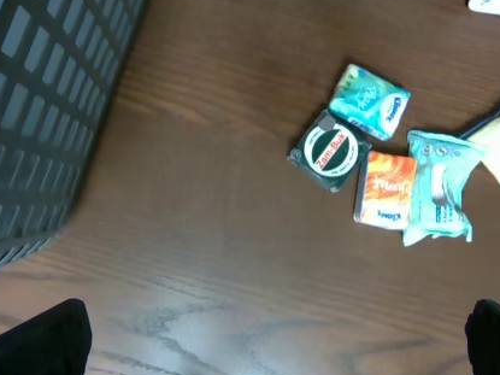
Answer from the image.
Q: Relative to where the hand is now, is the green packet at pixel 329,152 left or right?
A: right
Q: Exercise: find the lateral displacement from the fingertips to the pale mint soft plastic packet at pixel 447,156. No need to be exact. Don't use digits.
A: right by eighteen centimetres
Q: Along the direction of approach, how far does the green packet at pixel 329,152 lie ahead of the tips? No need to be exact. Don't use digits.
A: thirty-one centimetres
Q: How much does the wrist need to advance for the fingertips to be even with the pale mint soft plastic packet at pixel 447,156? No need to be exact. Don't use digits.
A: thirty centimetres
